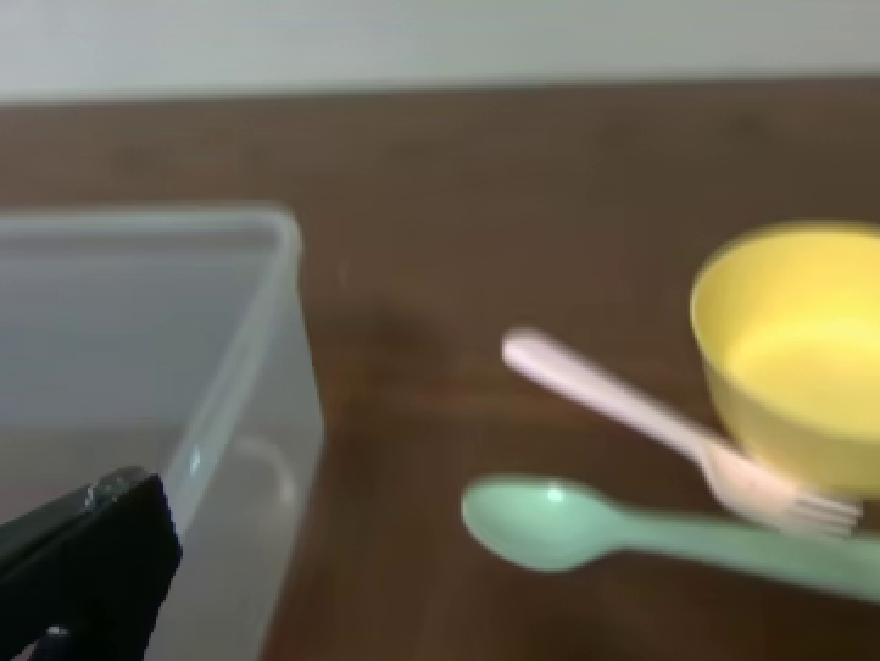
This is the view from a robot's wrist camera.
(1) Would the cup @ 864,332 have to move leftward in the image to sit directly above or below the pale green spoon @ 542,523?
Solution: Yes
(2) Which side of the gripper, left or right, faces away from the cup @ 864,332 in the camera image?
Solution: Left
(3) With a dark bar growing down from the image's top, would the pale green spoon @ 542,523 stay uncovered longer than the white utensil handle @ 537,357?
Solution: Yes
